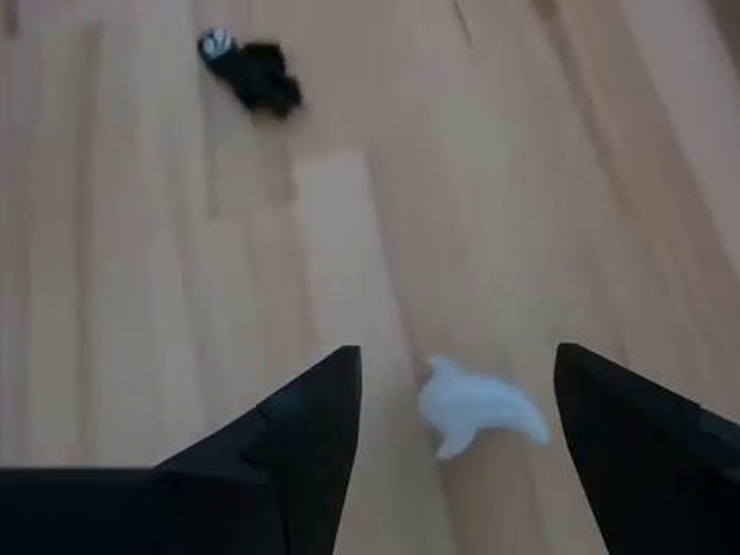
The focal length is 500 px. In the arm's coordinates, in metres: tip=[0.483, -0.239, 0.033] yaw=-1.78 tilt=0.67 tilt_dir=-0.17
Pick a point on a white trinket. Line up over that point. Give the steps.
White trinket: pixel (480, 412)
Where the gripper would land: (451, 378)
Error right in the image ≈ 0.007 m
Error up in the image ≈ -0.009 m
Image right, in the arm's axes = (cos(yaw), sin(yaw)) = (cos(-1.78), sin(-1.78)) = (-0.208, -0.978)
Image up, in the arm's axes = (-sin(yaw), cos(yaw)) = (0.978, -0.208)
Move = error right * image right + error up * image up = 0.007 * (-0.208, -0.978) + (-0.009) * (0.978, -0.208) = (-0.010, -0.005) m
New position = tip + move = (0.483, -0.239) + (-0.010, -0.005) = (0.473, -0.244) m
Distance to move = sqrt((-0.010)^2 + (-0.005)^2) = 0.011 m
Lined up to begin with (within 0.02 m)? 0.011 < 0.02, so yes
